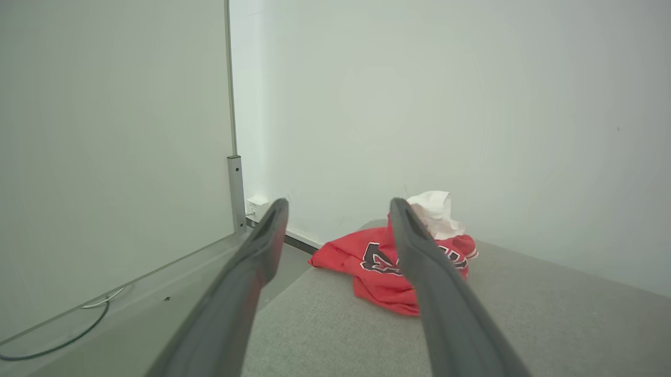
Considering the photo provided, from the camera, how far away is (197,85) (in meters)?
0.71

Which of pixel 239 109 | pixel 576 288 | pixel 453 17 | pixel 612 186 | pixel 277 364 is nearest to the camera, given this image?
pixel 277 364

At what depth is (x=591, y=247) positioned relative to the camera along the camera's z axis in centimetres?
53.3

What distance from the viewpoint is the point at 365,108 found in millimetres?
728

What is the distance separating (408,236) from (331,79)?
771mm

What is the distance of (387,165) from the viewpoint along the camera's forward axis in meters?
0.73

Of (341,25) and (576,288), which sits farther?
(341,25)

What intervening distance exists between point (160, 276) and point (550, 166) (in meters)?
1.13

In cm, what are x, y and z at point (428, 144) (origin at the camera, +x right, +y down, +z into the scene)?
(24.1, -14.7, 66.4)

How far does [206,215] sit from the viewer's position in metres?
0.84

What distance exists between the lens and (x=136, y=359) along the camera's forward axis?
0.59 metres

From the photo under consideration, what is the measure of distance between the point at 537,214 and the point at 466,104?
0.31 m

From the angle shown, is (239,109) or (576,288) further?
(239,109)

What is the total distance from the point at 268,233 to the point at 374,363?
9.55 inches

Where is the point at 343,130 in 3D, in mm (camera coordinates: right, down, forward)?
(22, -216, 780)

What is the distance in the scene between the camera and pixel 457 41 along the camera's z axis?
1.887ft

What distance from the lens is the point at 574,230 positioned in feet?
1.78

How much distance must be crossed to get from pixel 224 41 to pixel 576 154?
953 mm

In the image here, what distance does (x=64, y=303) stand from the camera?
1.875 feet

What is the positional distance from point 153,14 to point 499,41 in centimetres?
80.7

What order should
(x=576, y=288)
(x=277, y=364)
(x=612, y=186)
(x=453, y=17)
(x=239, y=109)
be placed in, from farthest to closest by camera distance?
(x=239, y=109), (x=453, y=17), (x=612, y=186), (x=576, y=288), (x=277, y=364)

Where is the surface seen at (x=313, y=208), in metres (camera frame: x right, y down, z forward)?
(-0.080, 0.031, 0.913)
